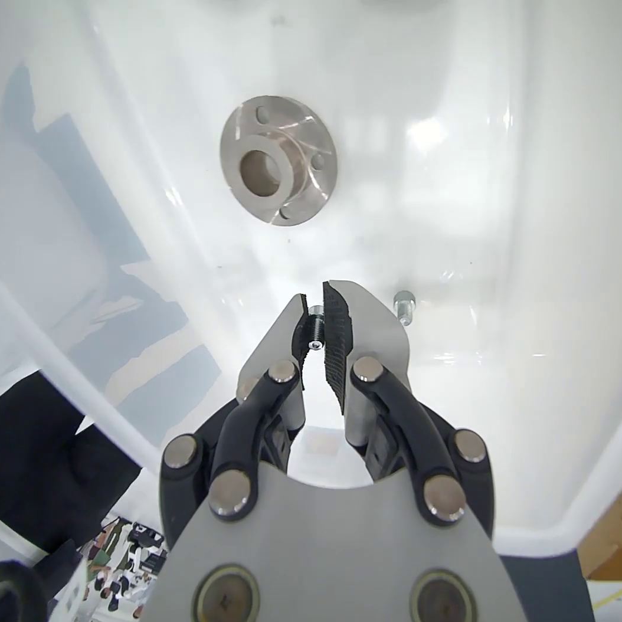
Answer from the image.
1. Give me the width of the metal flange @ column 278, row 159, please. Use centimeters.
4.9 centimeters
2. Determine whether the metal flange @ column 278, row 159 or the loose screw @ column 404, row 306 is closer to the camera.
the metal flange
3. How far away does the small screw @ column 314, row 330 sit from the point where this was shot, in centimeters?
12.0 centimeters
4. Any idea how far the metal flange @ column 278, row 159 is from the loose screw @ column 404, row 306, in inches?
3.8 inches
